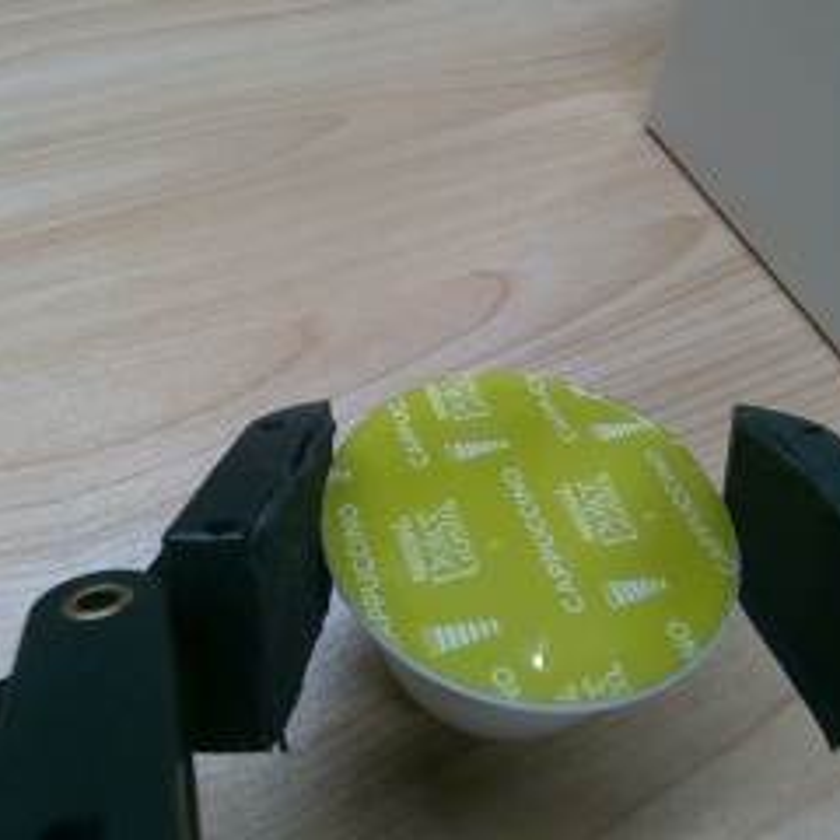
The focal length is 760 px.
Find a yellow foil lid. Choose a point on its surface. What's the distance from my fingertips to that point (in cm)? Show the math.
Where the fingertips would meet: at (520, 471), depth: about 11.4 cm
Yellow foil lid: at (530, 530), depth: about 8.7 cm
Forward = object depth - fingertip depth = 8.7 - 11.4 = -2.7 cm
Right of the fingertips: about -0.1 cm
Down from the fingertips: about 0.5 cm
Total distance = sqrt(forward^2 + right^2 + down^2) = sqrt((-2.7)^2 + (-0.1)^2 + 0.5^2) = 2.7 cm
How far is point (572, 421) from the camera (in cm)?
9.9
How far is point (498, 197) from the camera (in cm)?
17.7
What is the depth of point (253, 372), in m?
0.149
